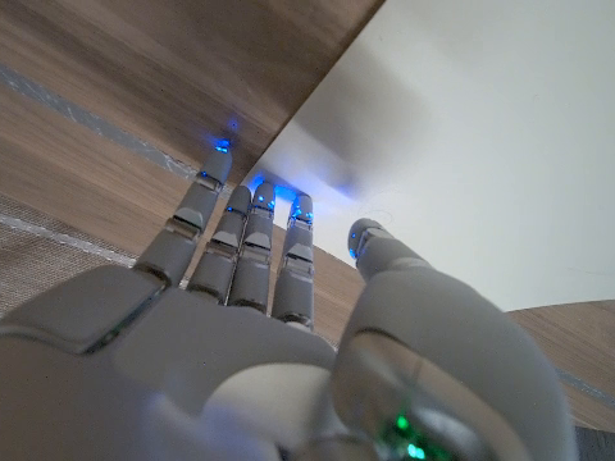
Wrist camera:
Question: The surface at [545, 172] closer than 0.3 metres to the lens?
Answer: yep

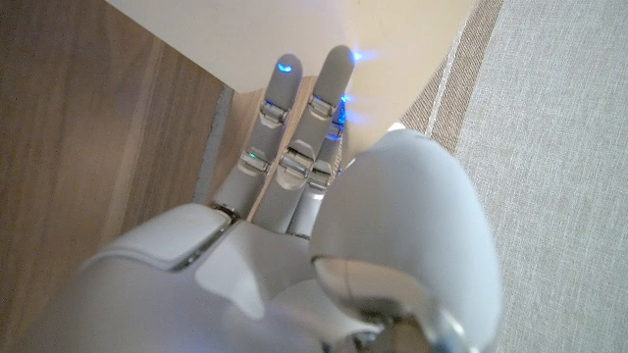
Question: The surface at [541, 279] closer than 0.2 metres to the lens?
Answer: nope

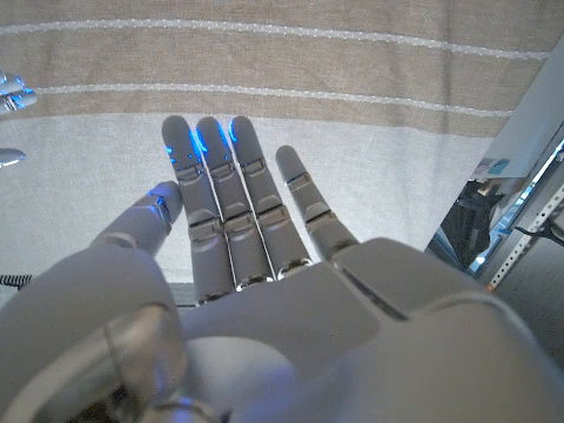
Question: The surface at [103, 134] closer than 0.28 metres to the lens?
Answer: nope

